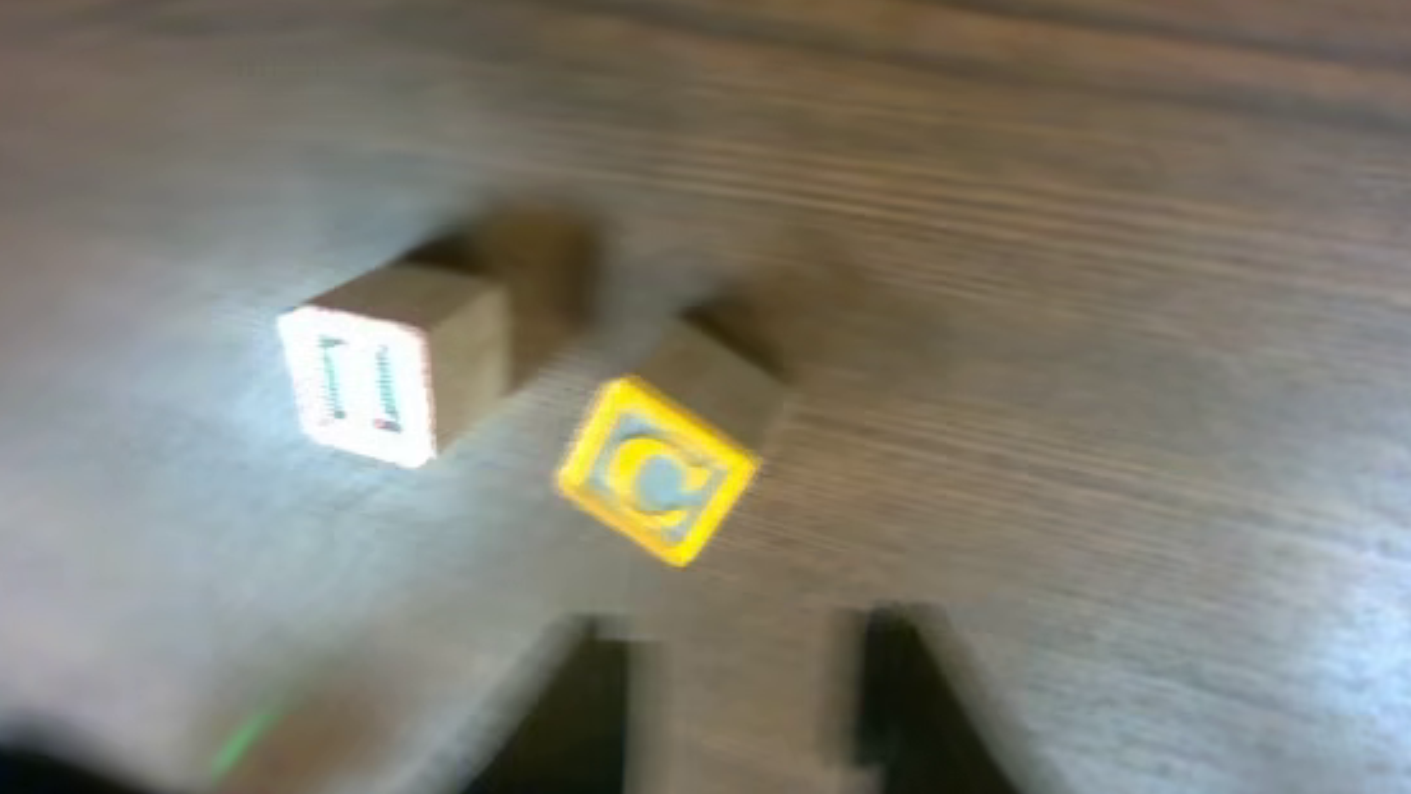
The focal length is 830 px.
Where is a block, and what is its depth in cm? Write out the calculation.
Location: (399, 340)
Endpoints: (296, 392), (509, 339)
Apparent span = sqrt((509 - 296)**2 + (392 - 339)**2) = 219 px
Physical span ~ 4.5 cm
Depth = focal length * physical span / apparent span = 830 * 4.5 / 219 = 17.1 cm
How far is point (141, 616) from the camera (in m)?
0.29
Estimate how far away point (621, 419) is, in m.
0.15
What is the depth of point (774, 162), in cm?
15.2
